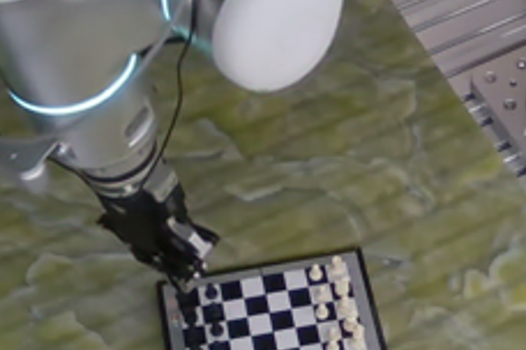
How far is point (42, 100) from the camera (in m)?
0.771
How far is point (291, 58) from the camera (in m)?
0.723
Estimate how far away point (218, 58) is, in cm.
71.0
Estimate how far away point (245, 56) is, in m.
0.699
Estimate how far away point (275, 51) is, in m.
0.708
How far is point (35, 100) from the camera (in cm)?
77.3
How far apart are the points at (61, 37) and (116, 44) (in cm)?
5.3
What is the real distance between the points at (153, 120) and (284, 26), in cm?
19.3
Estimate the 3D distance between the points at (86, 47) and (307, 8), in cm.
16.3
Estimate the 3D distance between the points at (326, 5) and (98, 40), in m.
0.165
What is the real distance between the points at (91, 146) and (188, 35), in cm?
14.0
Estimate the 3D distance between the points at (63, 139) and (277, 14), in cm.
22.1
